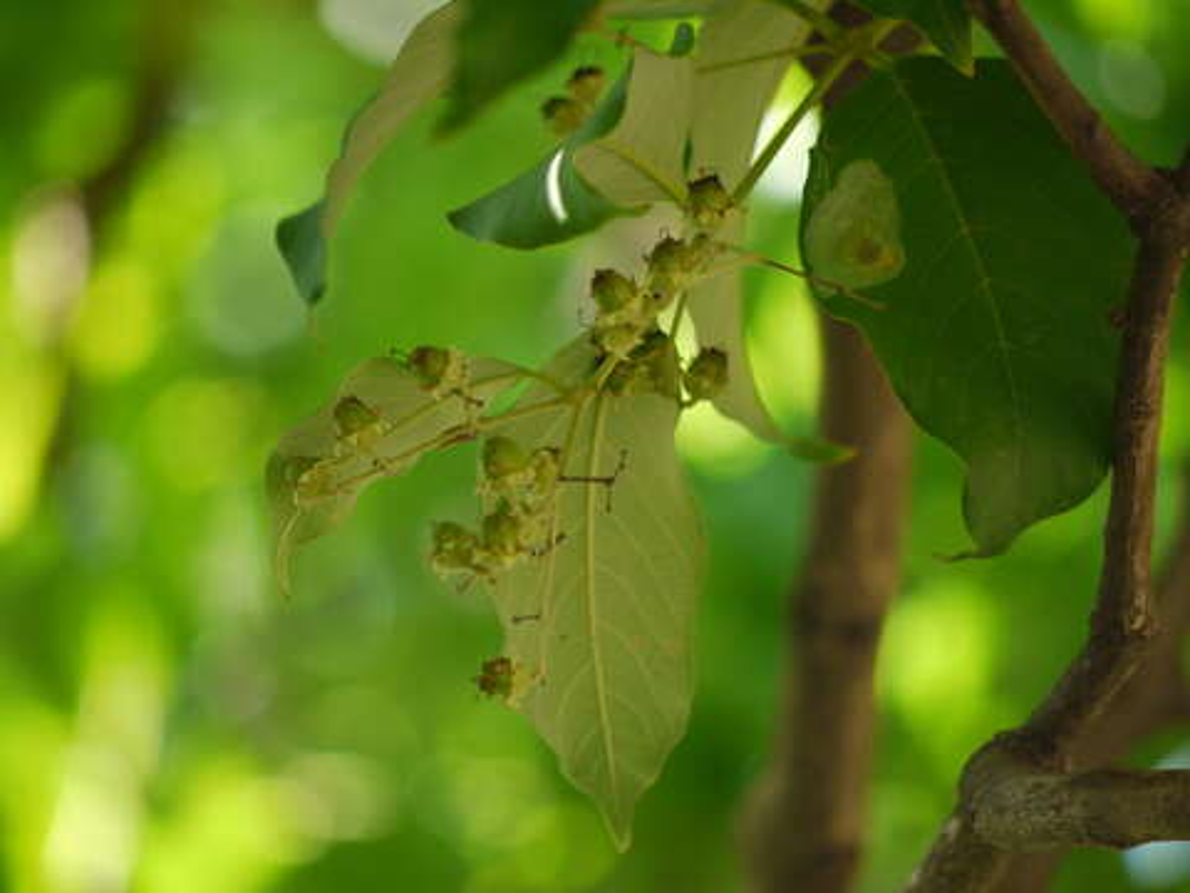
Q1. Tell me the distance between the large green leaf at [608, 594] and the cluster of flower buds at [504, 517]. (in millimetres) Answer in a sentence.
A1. distance from the large green leaf at [608, 594] to the cluster of flower buds at [504, 517] is roughly 49 millimetres

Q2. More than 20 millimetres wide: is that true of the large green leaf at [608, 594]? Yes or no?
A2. Yes

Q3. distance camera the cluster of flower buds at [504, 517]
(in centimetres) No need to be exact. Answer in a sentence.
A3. The depth of the cluster of flower buds at [504, 517] is 53 centimetres.

